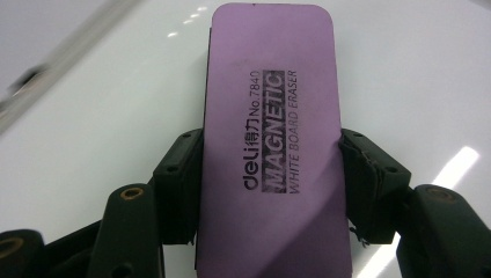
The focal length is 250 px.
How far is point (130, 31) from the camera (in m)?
0.15
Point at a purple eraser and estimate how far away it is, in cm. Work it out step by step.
Position in the image: (273, 233)
Edges: (205, 140), (337, 140)
Apparent span = 337 - 205 = 132 px
True span: about 4.3 cm
Depth = focal length * true span / apparent span = 250 * 4.3 / 132 = 8.1 cm
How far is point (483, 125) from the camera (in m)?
0.11
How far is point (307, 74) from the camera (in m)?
0.09
